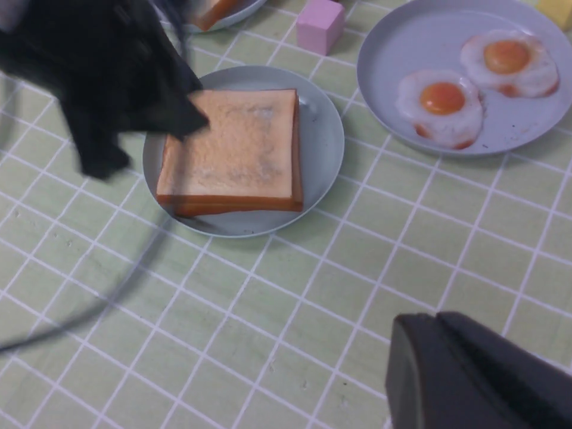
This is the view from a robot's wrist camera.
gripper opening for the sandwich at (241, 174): 119 mm.
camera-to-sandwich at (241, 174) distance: 459 mm.
